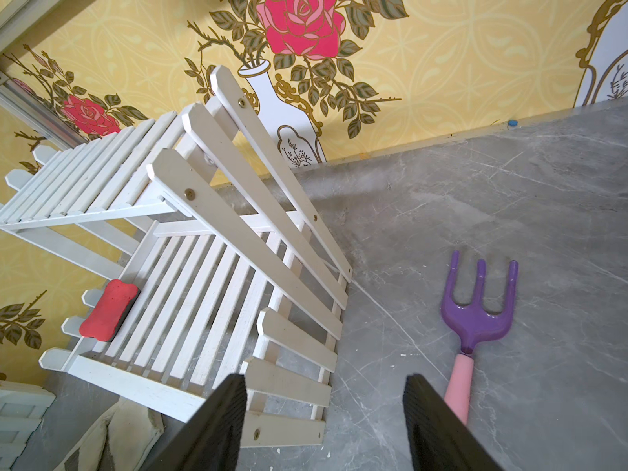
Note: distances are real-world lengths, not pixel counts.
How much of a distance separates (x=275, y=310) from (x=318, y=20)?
1.303 feet

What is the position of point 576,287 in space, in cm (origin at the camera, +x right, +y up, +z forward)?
(28.7, -5.3, 28.2)

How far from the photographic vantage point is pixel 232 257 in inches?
13.09

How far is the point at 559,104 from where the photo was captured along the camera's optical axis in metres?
0.420

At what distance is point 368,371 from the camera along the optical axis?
0.324m

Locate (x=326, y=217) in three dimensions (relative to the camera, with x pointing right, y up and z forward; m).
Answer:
(0.024, 0.030, 0.488)

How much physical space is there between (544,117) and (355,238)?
0.353 m

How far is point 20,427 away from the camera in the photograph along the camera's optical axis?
1.606ft

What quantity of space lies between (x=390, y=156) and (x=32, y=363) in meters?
0.874

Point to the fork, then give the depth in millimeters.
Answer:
(475, 310), 304 millimeters

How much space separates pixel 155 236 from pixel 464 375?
452 mm

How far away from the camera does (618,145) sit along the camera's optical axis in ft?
1.123

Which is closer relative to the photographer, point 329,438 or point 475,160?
point 329,438

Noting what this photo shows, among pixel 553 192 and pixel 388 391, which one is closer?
pixel 388 391

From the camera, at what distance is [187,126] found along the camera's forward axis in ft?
0.520

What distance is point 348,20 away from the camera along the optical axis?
389mm

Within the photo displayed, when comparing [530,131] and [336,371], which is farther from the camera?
[530,131]

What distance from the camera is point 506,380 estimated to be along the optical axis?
10.49 inches

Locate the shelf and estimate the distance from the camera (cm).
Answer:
[179, 285], 34.3 cm
